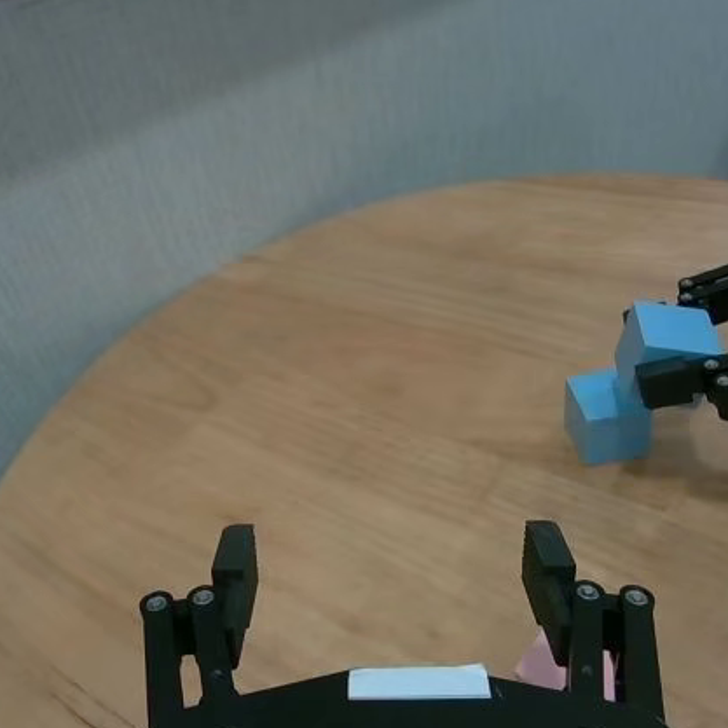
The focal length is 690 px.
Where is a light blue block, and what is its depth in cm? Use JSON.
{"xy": [608, 426], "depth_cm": 30.4}
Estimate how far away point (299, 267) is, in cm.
50.4
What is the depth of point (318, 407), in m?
0.384
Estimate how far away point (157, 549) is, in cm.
32.5
